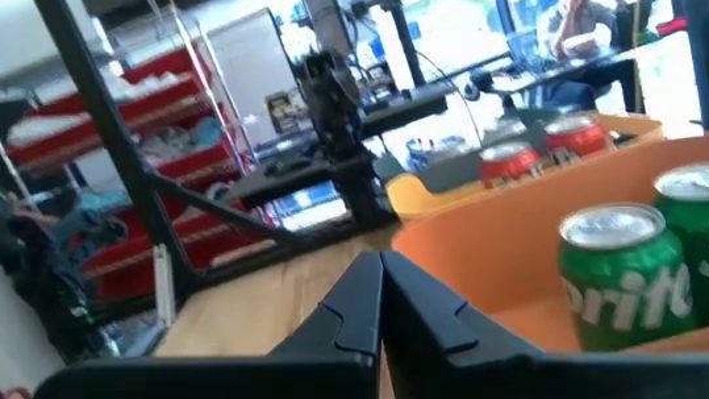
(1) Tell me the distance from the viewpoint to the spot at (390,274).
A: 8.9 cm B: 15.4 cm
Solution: A
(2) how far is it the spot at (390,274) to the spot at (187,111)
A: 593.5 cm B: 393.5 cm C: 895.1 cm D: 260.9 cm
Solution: D
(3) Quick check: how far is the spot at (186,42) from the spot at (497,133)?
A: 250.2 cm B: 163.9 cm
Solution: A
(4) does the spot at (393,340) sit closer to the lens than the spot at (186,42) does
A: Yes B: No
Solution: A
